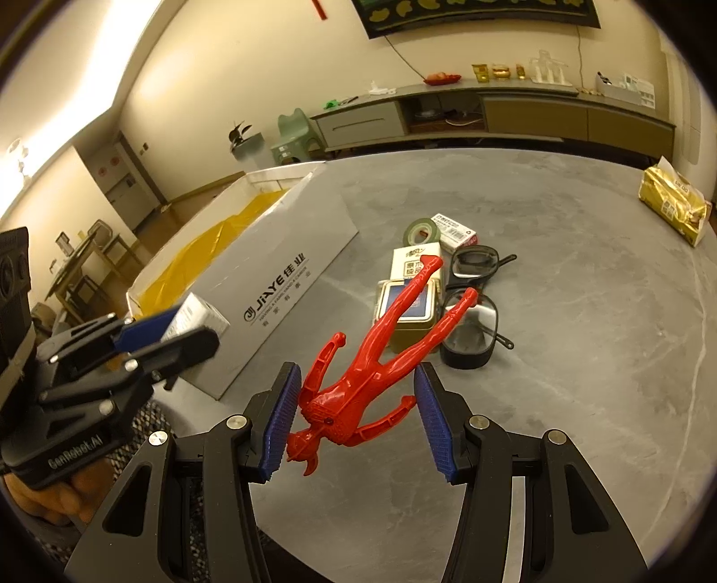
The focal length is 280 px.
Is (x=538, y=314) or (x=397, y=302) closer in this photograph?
(x=397, y=302)

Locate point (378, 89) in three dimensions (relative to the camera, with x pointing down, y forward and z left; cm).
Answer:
(-137.3, 145.6, -15.8)

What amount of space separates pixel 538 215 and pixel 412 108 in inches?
61.04

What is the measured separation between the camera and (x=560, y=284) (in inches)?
8.97

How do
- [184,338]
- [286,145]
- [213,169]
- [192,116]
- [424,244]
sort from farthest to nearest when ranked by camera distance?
[213,169]
[192,116]
[286,145]
[424,244]
[184,338]

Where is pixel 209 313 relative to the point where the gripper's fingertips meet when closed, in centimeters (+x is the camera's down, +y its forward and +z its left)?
(-2.8, 0.0, 7.6)

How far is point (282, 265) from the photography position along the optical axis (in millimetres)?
314

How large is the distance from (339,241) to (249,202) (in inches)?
8.90

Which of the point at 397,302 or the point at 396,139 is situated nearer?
the point at 397,302

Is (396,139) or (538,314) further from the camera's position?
(396,139)

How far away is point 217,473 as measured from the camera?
0.054 m

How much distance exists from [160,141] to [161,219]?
4.597 feet

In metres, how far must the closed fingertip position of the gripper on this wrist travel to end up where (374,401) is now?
0.115

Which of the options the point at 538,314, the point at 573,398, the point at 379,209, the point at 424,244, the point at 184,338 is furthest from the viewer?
the point at 379,209

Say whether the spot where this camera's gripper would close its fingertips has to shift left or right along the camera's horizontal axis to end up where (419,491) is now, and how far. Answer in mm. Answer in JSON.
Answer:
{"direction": "right", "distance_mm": 47}

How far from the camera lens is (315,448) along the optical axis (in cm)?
10.8

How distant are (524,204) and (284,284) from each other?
1.124 feet

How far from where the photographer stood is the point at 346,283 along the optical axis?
342mm

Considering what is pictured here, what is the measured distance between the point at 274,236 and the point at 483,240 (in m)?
0.247

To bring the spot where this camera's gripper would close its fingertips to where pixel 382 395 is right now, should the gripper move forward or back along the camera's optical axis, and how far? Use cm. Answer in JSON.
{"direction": "forward", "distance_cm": 10.1}

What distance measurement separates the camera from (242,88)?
1.840 meters

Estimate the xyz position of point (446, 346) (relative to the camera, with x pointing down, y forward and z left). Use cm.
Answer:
(4.1, 21.8, -7.6)

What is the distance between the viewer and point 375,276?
1.089 feet

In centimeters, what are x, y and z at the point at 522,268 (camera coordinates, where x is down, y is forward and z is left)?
(-3.0, 25.9, -18.1)

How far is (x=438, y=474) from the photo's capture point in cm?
16.9

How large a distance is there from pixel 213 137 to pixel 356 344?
3360 mm

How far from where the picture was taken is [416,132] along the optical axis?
142.1 cm
